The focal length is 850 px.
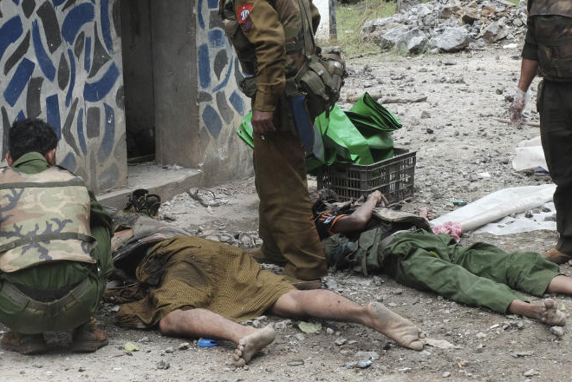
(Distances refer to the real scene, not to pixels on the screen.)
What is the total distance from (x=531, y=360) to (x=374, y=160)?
2.52m

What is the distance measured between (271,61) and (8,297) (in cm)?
169

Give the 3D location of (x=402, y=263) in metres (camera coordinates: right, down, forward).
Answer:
(0.63, 0.39, 4.58)

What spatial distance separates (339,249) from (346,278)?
169 millimetres

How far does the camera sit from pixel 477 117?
8776mm

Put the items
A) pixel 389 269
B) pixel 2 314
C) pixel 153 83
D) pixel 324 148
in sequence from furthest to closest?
pixel 153 83
pixel 324 148
pixel 389 269
pixel 2 314

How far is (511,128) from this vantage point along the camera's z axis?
8.32m

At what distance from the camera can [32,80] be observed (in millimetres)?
5537

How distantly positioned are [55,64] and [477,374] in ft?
11.7

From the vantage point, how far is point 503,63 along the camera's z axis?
11930 mm

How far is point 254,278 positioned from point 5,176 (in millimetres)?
1294

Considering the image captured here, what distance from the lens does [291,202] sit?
4706 mm

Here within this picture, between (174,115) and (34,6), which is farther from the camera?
(174,115)

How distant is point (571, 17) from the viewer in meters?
4.42

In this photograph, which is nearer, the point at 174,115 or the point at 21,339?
the point at 21,339

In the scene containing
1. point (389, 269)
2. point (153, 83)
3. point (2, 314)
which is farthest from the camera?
point (153, 83)

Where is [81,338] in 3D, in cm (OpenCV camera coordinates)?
(-94, 68, 395)

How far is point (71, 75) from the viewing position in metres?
5.83

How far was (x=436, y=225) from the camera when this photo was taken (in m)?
5.48

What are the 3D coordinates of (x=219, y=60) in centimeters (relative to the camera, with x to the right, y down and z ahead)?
(-53, -103, 673)

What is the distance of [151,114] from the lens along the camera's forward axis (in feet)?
24.5

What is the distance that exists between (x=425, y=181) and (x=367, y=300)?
2.37m

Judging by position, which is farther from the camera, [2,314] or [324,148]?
[324,148]
